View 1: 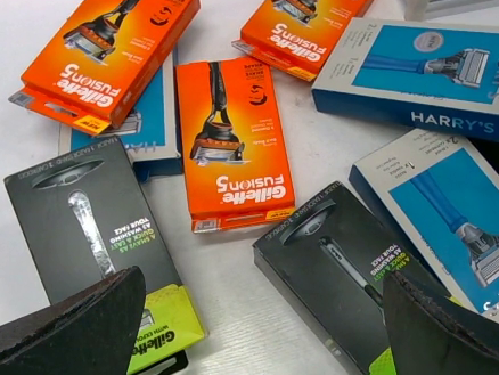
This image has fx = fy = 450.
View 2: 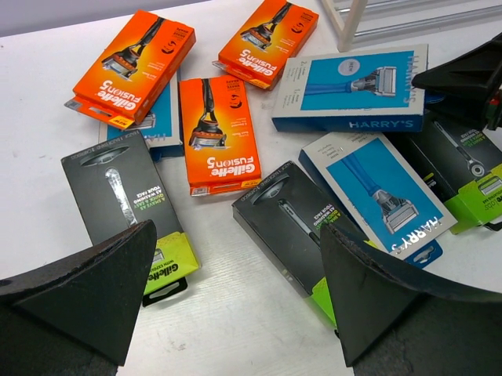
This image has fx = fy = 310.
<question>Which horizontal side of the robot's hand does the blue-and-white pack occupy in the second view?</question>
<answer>right</answer>
